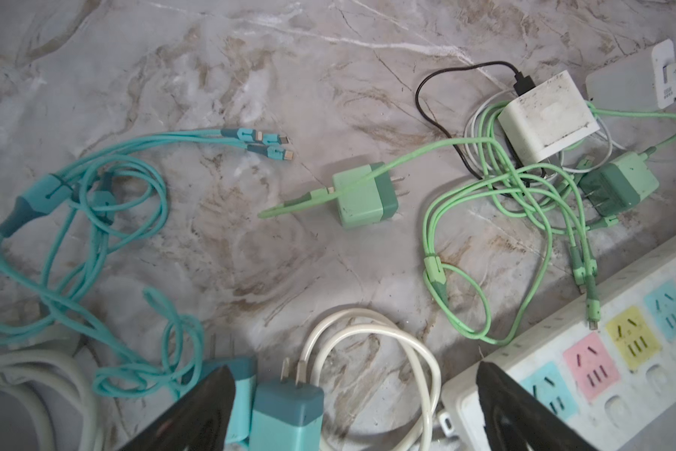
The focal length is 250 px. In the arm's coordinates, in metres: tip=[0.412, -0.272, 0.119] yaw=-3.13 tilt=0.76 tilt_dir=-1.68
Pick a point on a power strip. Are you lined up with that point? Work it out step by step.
Power strip: pixel (632, 340)
Where the gripper would land if lowered vertically: (341, 345)
Error right in the image ≈ 0.215 m
Error up in the image ≈ 0.003 m
Image right, in the arm's axes = (cos(yaw), sin(yaw)) = (cos(-3.13), sin(-3.13)) = (-1.000, -0.012)
Image up, in the arm's axes = (-sin(yaw), cos(yaw)) = (0.012, -1.000)
Move = error right × image right + error up × image up = 0.215 × (-1.000, -0.012) + 0.003 × (0.012, -1.000) = (-0.215, -0.006) m
New position = tip + move = (0.412, -0.272) + (-0.215, -0.006) = (0.197, -0.278) m
Distance to move = √((-0.215)² + (-0.006)²) = 0.215 m
Lined up (within 0.02 m)? 0.215 ≥ 0.02, so no
